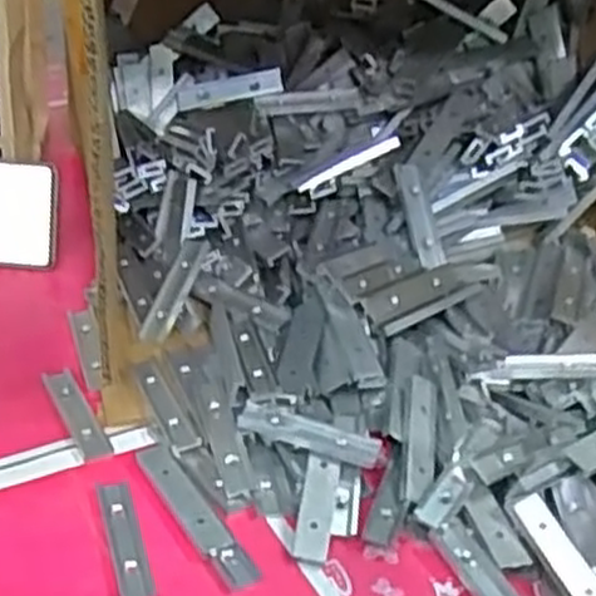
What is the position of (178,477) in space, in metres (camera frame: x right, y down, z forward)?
(-0.065, 0.099, 0.496)

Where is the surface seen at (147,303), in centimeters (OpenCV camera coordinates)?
(-10.1, 0.3, 60.7)

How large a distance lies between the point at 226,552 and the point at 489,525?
139 millimetres

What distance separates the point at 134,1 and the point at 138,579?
0.459 m

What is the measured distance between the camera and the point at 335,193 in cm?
69.5

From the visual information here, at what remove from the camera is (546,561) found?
1.588 ft

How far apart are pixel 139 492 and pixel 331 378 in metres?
0.136

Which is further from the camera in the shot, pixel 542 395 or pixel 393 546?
pixel 542 395

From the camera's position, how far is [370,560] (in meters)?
0.477

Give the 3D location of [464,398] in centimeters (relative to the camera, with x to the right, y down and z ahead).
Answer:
(9.4, 5.9, 54.1)

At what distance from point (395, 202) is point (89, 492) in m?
0.319

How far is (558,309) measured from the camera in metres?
0.606

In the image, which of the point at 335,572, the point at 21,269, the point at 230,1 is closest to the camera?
the point at 335,572

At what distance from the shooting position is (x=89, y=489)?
1.596ft

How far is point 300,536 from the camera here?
477 millimetres

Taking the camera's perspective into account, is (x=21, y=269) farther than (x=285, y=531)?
Yes

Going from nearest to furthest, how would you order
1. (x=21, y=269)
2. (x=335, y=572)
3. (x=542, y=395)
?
1. (x=335, y=572)
2. (x=542, y=395)
3. (x=21, y=269)

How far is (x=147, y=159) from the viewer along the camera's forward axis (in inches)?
26.46

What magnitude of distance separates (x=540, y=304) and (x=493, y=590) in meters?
0.224

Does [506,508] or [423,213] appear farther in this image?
[423,213]

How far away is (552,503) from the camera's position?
1.671 ft

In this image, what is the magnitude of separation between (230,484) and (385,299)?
0.544ft

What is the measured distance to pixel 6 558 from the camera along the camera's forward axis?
0.445m
